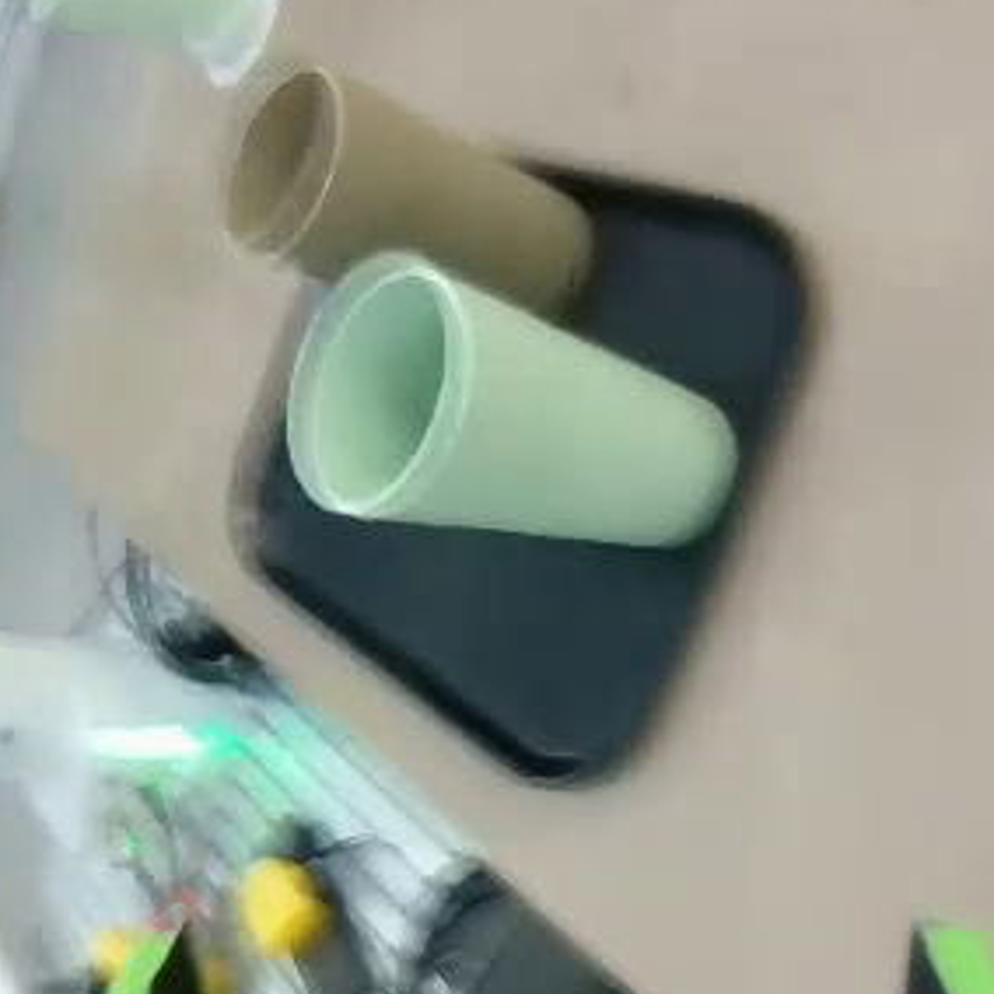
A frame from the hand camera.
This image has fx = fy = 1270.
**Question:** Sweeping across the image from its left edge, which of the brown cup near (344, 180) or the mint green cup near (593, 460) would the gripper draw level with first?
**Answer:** the brown cup

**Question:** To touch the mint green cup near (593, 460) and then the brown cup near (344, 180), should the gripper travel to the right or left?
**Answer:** left

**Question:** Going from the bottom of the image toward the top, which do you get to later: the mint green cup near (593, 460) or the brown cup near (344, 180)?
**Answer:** the brown cup

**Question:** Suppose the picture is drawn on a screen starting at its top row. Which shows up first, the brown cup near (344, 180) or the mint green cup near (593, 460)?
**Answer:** the brown cup

